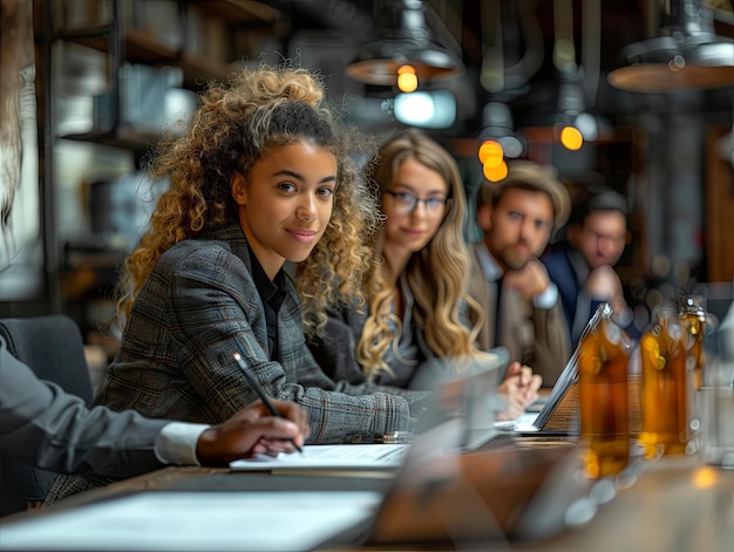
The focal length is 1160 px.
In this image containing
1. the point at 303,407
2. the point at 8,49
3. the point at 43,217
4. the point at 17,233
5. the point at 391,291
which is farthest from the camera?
the point at 43,217

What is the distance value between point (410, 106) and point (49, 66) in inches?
179

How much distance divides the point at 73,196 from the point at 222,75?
105 cm

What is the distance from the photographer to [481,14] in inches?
379

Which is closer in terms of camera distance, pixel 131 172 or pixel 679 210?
pixel 131 172

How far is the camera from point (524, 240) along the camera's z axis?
14.9 ft

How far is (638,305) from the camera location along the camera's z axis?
8133mm

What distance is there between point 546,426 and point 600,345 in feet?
1.64

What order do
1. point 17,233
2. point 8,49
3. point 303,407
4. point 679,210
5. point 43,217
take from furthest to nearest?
point 679,210 → point 43,217 → point 17,233 → point 8,49 → point 303,407

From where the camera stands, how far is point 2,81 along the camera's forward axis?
229cm

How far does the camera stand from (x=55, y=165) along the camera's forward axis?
483 centimetres

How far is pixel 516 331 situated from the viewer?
418 cm

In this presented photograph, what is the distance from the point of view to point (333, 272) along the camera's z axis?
2.67m

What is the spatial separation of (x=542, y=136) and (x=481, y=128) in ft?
1.63

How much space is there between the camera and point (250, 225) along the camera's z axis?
233 cm

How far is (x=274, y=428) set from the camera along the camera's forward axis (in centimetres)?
163

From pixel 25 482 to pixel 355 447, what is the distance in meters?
0.79

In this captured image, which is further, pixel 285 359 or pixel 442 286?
pixel 442 286

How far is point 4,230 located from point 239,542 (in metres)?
1.82

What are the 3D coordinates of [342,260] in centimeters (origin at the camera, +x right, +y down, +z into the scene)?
(-6, -4, 266)

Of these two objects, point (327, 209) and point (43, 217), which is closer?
point (327, 209)

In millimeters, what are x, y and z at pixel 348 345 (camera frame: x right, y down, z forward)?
(-44, 168, 2807)

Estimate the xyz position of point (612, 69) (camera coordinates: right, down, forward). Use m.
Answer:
(0.93, -0.78, 4.39)
